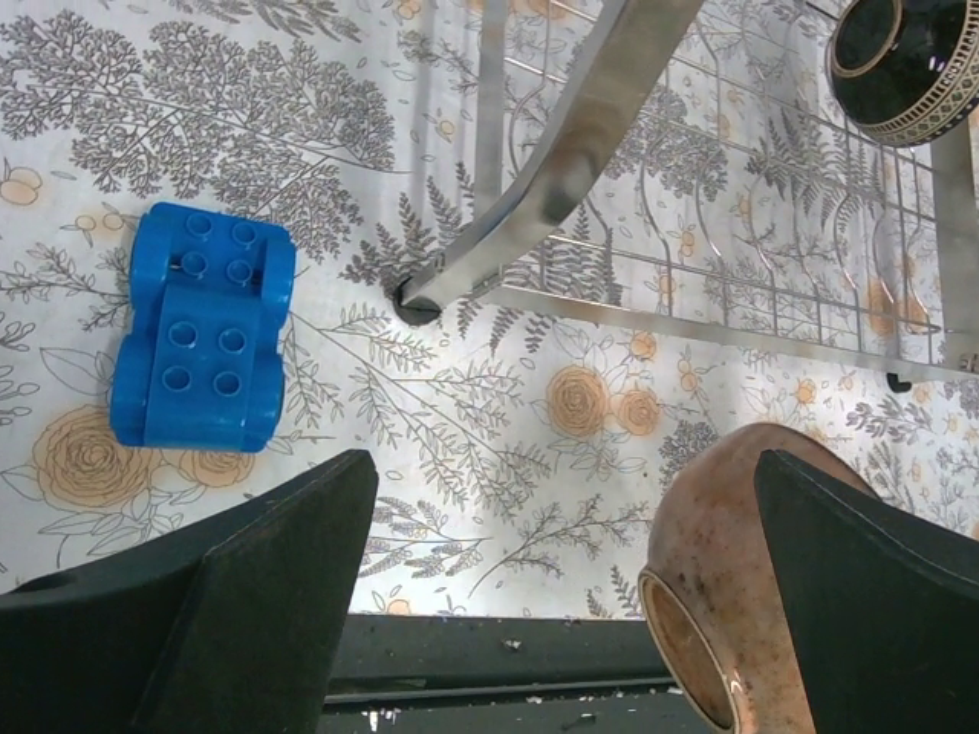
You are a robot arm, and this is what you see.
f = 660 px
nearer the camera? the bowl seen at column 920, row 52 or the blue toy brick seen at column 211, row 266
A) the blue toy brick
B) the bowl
A) the blue toy brick

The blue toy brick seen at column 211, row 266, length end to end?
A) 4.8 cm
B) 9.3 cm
B) 9.3 cm

